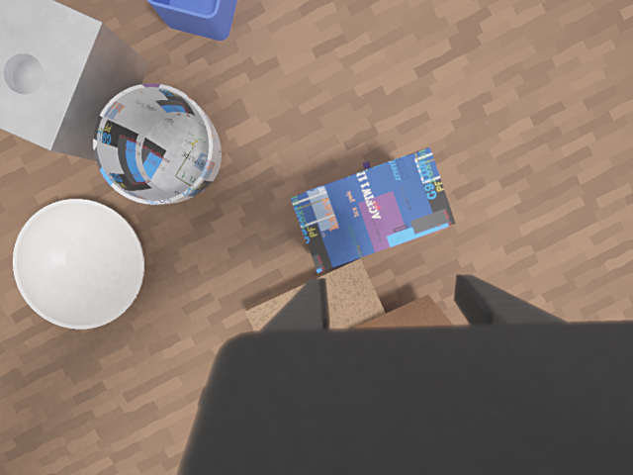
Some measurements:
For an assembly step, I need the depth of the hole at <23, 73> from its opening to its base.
Roughly 8 millimetres.
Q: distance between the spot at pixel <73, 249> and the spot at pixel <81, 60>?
Roughly 156 millimetres.
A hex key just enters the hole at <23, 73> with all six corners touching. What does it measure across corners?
Roughly 26 millimetres.
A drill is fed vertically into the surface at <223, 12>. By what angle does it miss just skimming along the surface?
Roughly 0 deg.
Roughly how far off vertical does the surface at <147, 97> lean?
Roughly 4 deg.
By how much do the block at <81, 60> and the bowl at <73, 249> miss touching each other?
Roughly 31 millimetres.
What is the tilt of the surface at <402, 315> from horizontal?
Roughly 73 deg.
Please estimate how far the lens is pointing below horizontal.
Roughly 86 deg.
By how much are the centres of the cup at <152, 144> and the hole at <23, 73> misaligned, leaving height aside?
Roughly 85 millimetres.
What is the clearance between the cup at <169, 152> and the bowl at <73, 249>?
Roughly 24 millimetres.
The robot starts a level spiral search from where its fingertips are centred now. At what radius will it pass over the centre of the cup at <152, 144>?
Roughly 155 millimetres.
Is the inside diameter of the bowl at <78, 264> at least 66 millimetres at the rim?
Yes.
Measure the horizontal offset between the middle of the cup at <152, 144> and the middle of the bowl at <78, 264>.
Roughly 113 millimetres.
